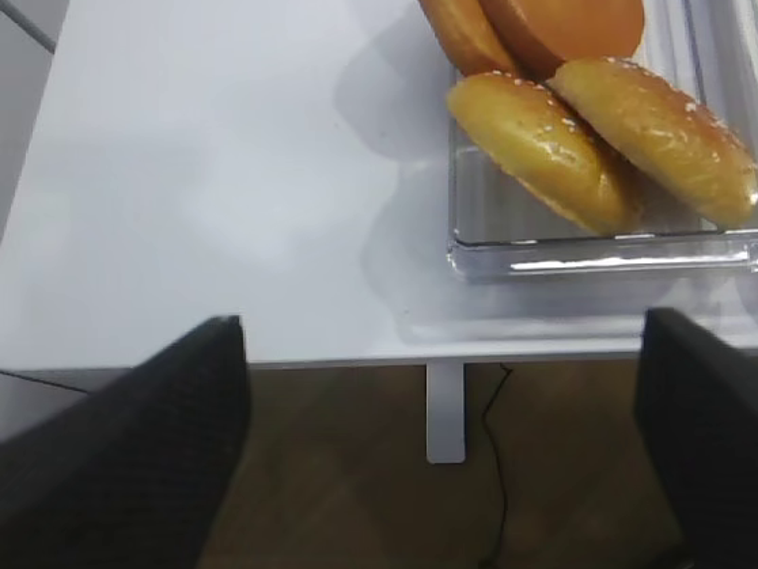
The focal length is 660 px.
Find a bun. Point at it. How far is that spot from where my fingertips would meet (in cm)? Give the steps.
Where the fingertips would meet: pixel (441, 384), depth ≈ 12.1 cm
Bun: pixel (511, 116), depth ≈ 23.9 cm
Ahead = object depth - fingertip depth = 23.9 - 12.1 = 11.8 cm
Right of the fingertips ≈ 2.6 cm
Down from the fingertips ≈ -6.9 cm
Total distance = sqrt(ahead^2 + right^2 + down^2) = sqrt(11.8^2 + 2.6^2 + (-6.9)^2) = 13.9 cm
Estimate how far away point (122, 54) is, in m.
0.409
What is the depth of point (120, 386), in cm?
9.0
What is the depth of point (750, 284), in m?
0.290
